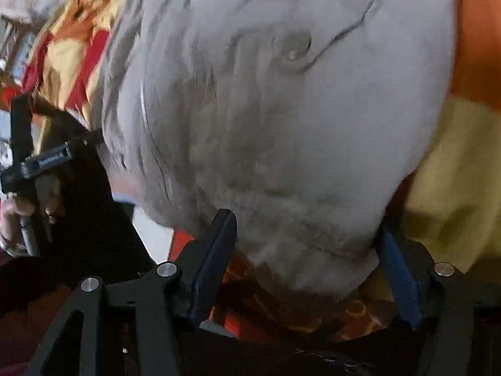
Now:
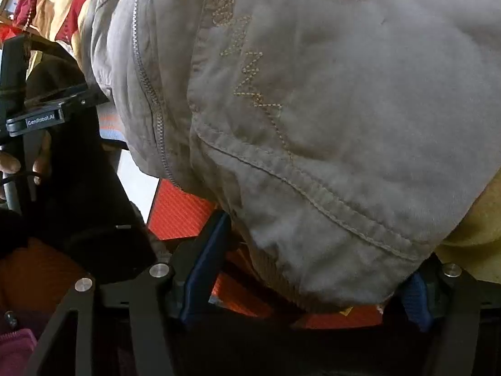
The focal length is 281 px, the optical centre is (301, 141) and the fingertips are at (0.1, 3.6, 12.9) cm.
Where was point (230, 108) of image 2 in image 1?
[222, 167]
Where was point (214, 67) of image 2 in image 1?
[207, 138]
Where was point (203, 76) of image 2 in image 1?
[201, 145]
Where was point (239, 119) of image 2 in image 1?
[230, 175]
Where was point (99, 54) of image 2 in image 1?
[111, 126]
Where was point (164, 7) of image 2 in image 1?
[165, 94]
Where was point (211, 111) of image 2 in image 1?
[209, 170]
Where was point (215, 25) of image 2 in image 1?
[204, 106]
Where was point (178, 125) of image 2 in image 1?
[185, 183]
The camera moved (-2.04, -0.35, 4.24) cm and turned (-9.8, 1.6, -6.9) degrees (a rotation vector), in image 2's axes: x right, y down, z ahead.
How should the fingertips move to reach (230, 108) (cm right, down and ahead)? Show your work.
Same point in image 1: (222, 167)
Lens distortion: too large to triangulate
Depth by eye ≈ 11.1 cm
Right of the camera = (x - centre x) × depth / focal length = (230 - 301) × 11.1 / 281 = -2.8 cm
Down from the camera = (y - centre y) × depth / focal length = (108 - 141) × 11.1 / 281 = -1.3 cm
From the fingertips = (right, down, depth) - fingertips = (-2.8, -1.3, 11.1) - (0.1, 3.6, 12.9) = (-2.9, -4.9, -1.8) cm
Between the fingers? no
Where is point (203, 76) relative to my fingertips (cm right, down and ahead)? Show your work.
Same point in image 1: (201, 145)
Lens distortion: small
Without the rotation = (201, 145) rotated by (9.8, -1.6, 6.9) degrees = (194, 84)
Parallax in x = 194 - 203 = -9 px, too small to triangulate
Depth by eye ≈ 11.9 cm
Right of the camera ≈ -4.4 cm
Down from the camera ≈ -2.9 cm
From the fingertips = (right, down, depth) - fingertips = (-4.4, -2.9, 11.9) - (0.1, 3.6, 12.9) = (-4.5, -6.5, -1.0) cm
Between the fingers? no
